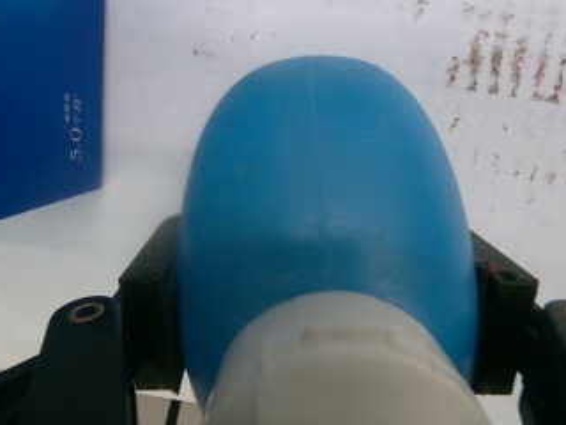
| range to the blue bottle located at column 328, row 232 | 7.1 centimeters |
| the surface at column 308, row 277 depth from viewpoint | 6.9 centimeters |
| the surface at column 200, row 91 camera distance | 21.3 centimeters |
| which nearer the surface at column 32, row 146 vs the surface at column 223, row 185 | the surface at column 223, row 185 |
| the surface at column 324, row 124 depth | 8.0 centimeters |
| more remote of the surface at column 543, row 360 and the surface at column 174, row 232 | the surface at column 174, row 232 |
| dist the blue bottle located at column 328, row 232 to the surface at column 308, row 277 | 0.9 centimeters |
